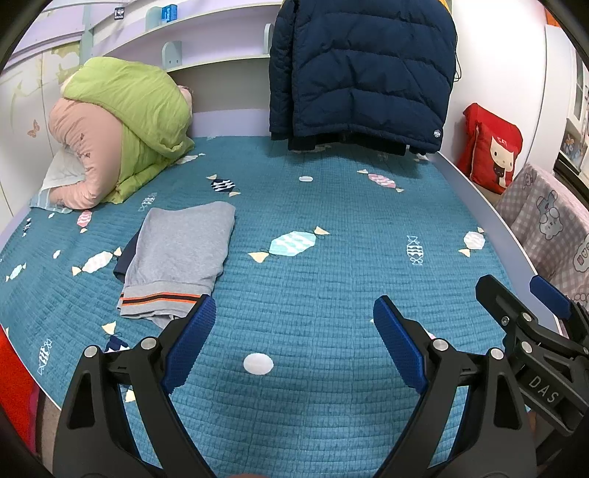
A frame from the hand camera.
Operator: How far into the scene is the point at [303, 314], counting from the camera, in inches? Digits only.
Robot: 14
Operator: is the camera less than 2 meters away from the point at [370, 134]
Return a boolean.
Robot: True
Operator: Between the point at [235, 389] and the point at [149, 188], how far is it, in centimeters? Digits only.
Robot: 71
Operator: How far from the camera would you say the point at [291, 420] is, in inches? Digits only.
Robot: 9
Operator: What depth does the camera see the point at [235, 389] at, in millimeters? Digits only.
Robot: 264
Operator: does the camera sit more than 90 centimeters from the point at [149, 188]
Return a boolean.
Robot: False
